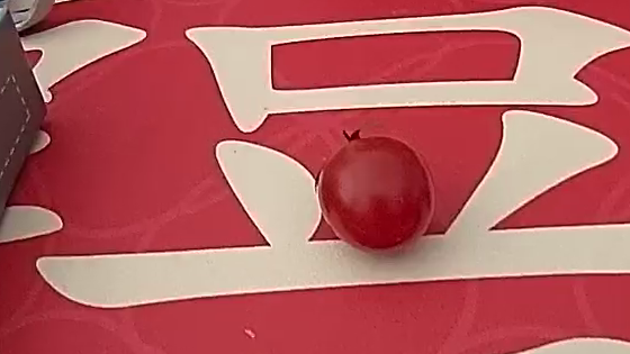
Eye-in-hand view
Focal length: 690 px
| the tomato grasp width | 2.2 cm |
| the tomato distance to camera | 13.2 cm |
